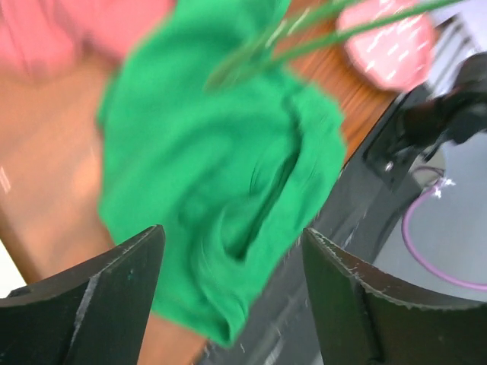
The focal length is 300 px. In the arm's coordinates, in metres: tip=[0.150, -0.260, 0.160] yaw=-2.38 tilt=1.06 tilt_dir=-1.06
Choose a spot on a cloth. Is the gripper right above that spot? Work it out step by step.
Cloth: pixel (213, 160)
Spot straight below the gripper: (176, 234)
Offset right in the picture: about 0.028 m
Offset up in the picture: about 0.069 m
Picture right, in the arm's axes = (cos(yaw), sin(yaw)) = (cos(-2.38), sin(-2.38)) = (-0.724, -0.690)
Picture up, in the arm's axes = (-sin(yaw), cos(yaw)) = (0.690, -0.724)
Move = offset right * picture right + offset up * picture up = 0.028 * (-0.724, -0.690) + 0.069 * (0.690, -0.724) = (0.027, -0.069) m
Target = tip + move = (0.150, -0.260) + (0.027, -0.069) = (0.177, -0.329) m
Length of the move = sqrt(0.027^2 + (-0.069)^2) = 0.074 m
Lined up (within 0.02 m)? 0.074 >= 0.02, so no
